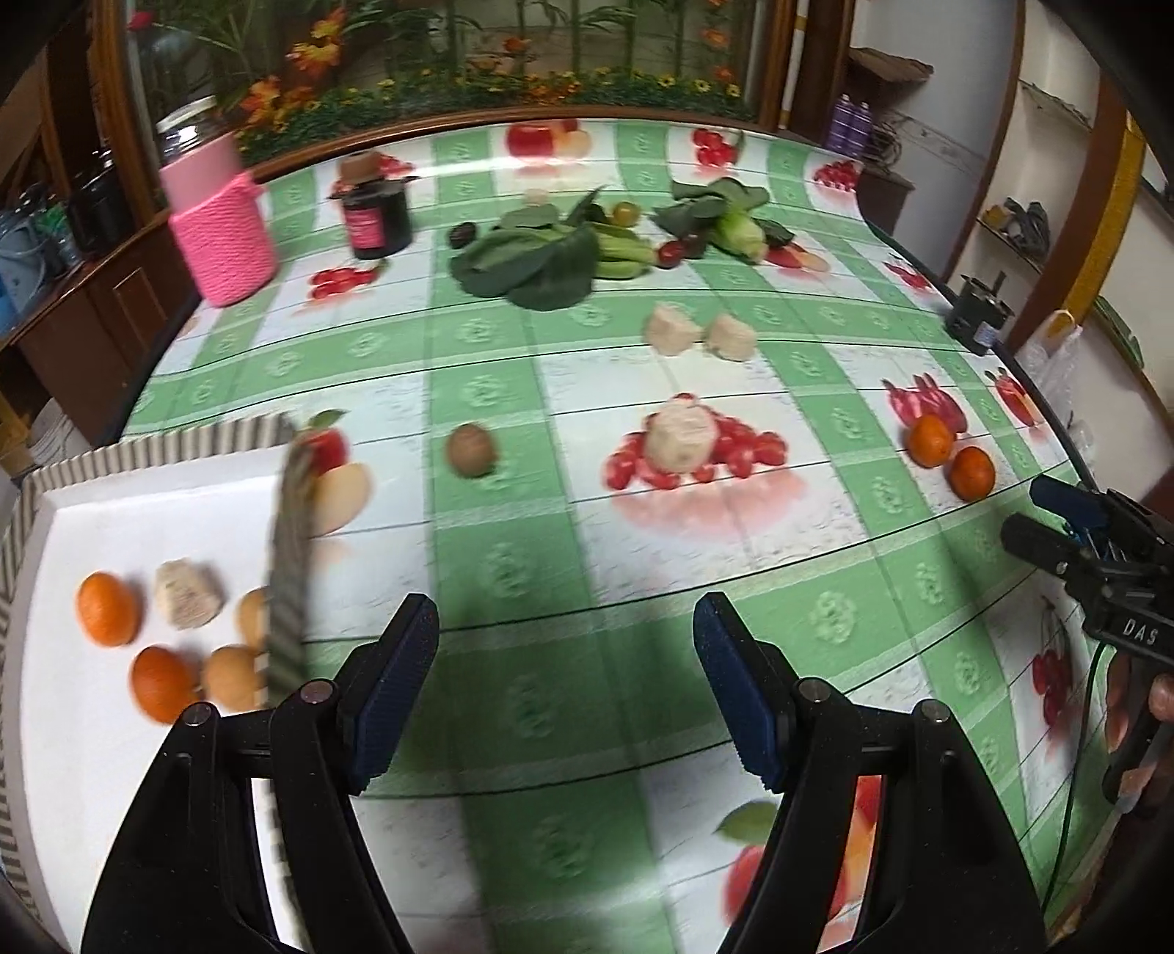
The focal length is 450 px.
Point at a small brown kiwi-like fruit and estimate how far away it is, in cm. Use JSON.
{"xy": [472, 448], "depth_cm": 17.9}
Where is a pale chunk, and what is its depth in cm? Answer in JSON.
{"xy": [680, 442], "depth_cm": 18.2}
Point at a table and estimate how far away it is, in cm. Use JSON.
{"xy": [587, 588], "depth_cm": 16.6}
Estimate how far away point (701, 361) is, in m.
0.241
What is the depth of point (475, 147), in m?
0.371
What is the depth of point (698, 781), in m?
0.123
